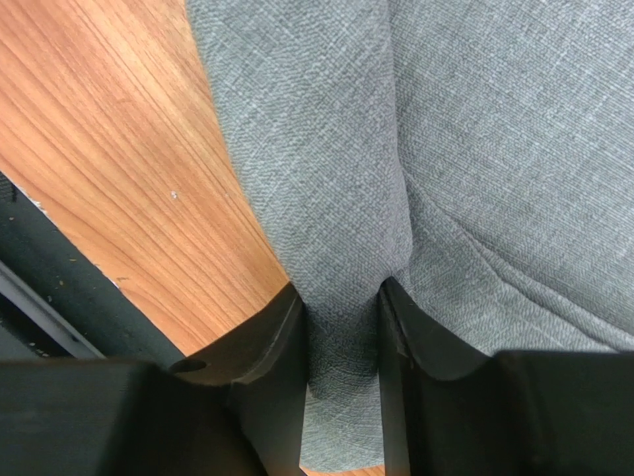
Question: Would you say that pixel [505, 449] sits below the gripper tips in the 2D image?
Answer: yes

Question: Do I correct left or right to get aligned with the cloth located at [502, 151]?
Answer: right

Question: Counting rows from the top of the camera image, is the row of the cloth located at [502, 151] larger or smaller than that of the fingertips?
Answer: smaller

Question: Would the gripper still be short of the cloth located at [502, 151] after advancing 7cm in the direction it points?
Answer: no

